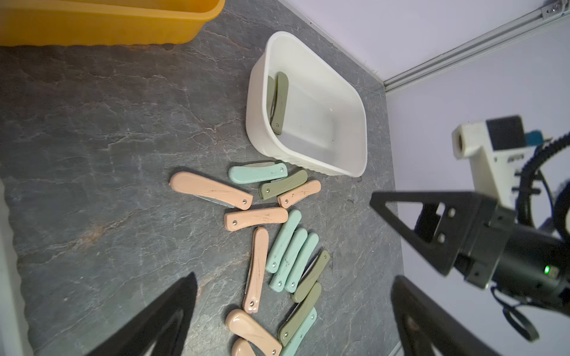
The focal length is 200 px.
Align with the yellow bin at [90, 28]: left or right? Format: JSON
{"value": "left"}
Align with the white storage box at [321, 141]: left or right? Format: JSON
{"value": "right"}
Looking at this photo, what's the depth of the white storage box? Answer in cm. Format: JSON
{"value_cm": 40.3}
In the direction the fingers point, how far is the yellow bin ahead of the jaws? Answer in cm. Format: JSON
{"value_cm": 12.9}
